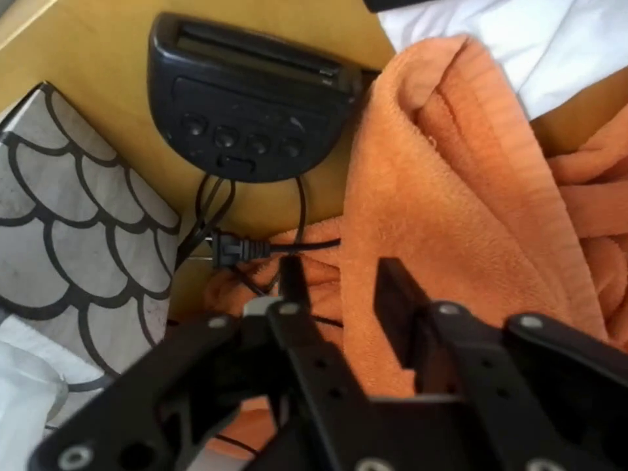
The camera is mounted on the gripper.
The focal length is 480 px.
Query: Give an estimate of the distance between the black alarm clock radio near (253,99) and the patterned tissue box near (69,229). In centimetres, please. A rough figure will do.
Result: 10 centimetres
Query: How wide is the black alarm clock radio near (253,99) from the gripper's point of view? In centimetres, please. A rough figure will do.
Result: 9 centimetres
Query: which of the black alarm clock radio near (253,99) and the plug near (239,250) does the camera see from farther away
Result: the plug
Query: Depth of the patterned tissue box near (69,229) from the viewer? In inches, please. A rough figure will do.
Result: 8 inches
